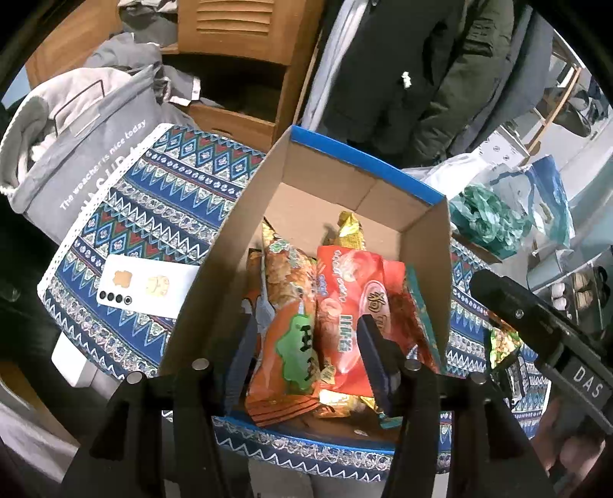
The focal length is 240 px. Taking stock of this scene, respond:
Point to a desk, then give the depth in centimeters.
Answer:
(153, 214), 29.2 centimeters

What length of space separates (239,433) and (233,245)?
0.683ft

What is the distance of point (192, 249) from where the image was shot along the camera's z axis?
11.47 inches

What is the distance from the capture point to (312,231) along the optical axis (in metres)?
0.33

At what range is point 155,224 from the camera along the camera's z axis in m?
0.29

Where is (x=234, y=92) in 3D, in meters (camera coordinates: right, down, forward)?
(-0.280, -0.656, 0.730)

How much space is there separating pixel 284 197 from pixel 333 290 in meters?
0.18

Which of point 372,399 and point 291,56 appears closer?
point 372,399

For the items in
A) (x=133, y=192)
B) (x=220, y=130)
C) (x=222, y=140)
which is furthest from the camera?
(x=220, y=130)

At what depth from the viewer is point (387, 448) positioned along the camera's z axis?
13.7 cm

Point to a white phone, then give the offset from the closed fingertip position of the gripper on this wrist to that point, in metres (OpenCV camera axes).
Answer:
(149, 287), offset (-0.199, 0.003, 0.121)

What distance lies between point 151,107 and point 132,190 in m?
0.19

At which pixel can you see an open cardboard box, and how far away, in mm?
[214, 268], 197 mm

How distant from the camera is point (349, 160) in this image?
27.4 centimetres

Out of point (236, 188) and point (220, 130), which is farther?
point (220, 130)

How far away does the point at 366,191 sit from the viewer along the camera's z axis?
31.0cm

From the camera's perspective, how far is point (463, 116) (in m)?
0.34

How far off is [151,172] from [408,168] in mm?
538

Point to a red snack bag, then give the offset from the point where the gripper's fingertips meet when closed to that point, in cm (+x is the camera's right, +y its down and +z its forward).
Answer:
(345,306), offset (3.6, 1.0, 8.0)

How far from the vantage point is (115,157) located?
288 mm

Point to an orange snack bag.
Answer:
[287,325]

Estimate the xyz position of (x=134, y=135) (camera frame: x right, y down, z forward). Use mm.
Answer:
(-322, -230, 311)
